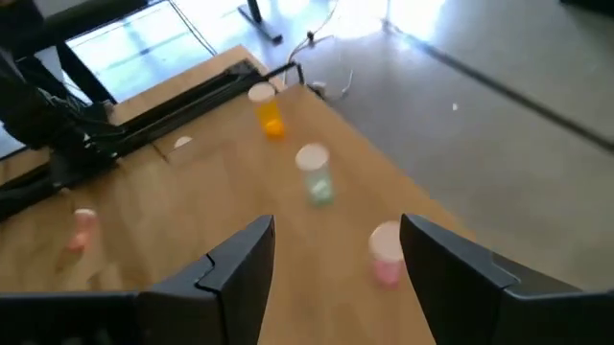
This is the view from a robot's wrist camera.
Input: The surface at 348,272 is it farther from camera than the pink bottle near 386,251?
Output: yes
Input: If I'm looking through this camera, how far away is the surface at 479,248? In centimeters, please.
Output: about 7.7 cm
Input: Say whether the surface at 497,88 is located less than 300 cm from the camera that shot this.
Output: yes
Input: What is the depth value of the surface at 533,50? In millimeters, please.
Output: about 1818 mm
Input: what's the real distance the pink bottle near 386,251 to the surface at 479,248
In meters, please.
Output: about 0.128 m
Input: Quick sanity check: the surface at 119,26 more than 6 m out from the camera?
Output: no
